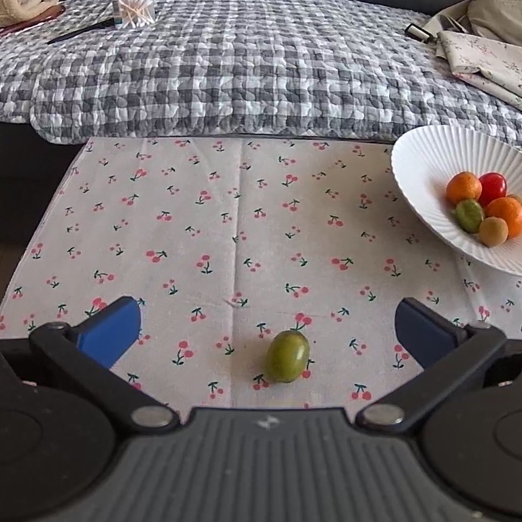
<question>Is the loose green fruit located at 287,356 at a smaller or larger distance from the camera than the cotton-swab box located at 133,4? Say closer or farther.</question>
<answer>Closer.</answer>
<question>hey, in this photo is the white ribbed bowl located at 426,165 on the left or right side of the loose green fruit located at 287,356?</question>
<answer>Right.</answer>
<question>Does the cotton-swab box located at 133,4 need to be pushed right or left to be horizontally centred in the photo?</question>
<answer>Right.</answer>
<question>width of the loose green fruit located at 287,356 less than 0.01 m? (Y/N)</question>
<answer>N.</answer>
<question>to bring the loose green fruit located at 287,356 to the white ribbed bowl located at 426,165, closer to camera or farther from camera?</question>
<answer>Farther.</answer>
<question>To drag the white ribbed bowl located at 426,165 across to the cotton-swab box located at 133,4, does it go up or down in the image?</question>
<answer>Up.</answer>
